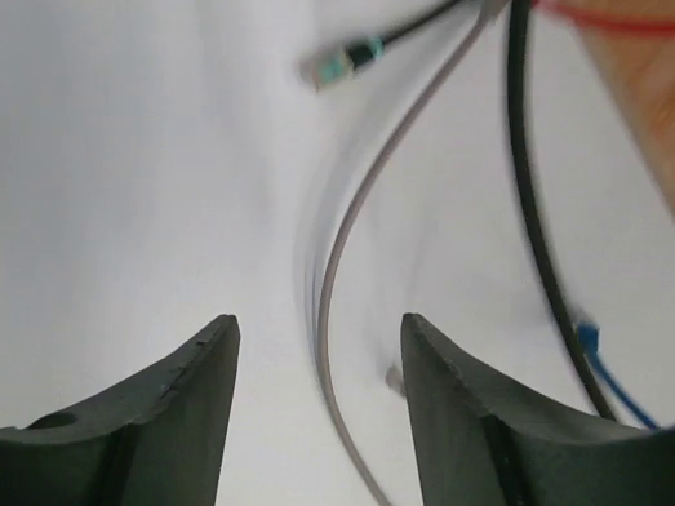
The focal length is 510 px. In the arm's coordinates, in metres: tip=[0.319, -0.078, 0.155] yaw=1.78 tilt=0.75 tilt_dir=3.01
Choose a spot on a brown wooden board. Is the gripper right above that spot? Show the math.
Brown wooden board: pixel (671, 83)
Spot straight below the gripper: (243, 252)
Offset right in the picture ≈ 0.297 m
Offset up in the picture ≈ 0.105 m
Picture right, in the arm's axes = (cos(yaw), sin(yaw)) = (cos(1.78), sin(1.78)) = (-0.208, 0.978)
Picture up, in the arm's axes = (-sin(yaw), cos(yaw)) = (-0.978, -0.208)
Move = offset right × picture right + offset up × picture up = 0.297 × (-0.208, 0.978) + 0.105 × (-0.978, -0.208) = (-0.164, 0.269) m
Goal = tip + move = (0.319, -0.078) + (-0.164, 0.269) = (0.155, 0.191) m
Length of the move = √((-0.164)² + 0.269²) = 0.315 m
Lined up (within 0.02 m)? 0.315 ≥ 0.02, so no
